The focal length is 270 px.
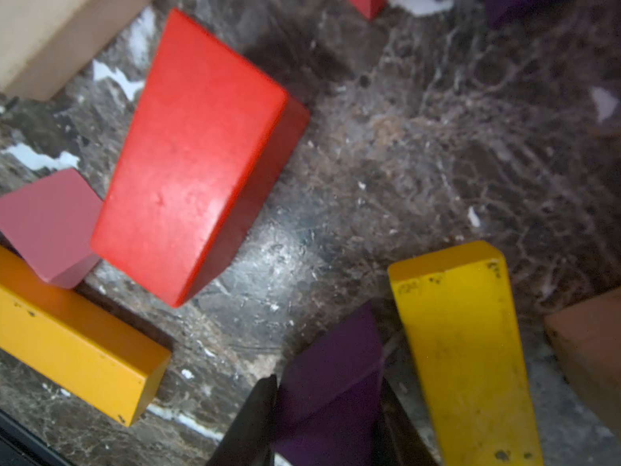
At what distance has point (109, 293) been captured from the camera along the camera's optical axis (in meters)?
0.114

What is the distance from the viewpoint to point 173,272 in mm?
70

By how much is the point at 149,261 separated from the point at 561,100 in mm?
116

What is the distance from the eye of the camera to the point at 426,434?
10.1 centimetres

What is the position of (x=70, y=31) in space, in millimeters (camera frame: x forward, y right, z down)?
(79, -68, -53)

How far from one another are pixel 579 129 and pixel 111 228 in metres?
0.127

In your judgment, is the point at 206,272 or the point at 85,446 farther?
the point at 85,446

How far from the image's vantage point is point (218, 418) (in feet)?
0.389

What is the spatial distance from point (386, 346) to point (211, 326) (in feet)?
0.225

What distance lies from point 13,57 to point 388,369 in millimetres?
150

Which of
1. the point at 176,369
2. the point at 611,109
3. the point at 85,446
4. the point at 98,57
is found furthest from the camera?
the point at 85,446

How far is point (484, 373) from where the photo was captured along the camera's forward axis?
0.247 feet

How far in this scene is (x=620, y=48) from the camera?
0.066m

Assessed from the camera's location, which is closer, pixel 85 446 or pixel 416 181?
pixel 416 181

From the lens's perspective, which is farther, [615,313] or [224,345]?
[224,345]

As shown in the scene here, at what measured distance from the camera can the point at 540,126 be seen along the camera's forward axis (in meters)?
0.073

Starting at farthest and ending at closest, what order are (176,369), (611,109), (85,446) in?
(85,446) > (176,369) > (611,109)

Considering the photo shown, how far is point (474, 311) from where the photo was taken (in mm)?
72

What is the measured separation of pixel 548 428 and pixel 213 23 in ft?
0.550

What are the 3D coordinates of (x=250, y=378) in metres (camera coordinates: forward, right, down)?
(0.110, -0.024, 0.056)

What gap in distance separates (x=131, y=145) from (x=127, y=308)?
0.078 m

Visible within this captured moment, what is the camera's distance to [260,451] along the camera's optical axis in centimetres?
6.9

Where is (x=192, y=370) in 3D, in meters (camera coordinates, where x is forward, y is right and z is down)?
(0.115, -0.051, 0.055)
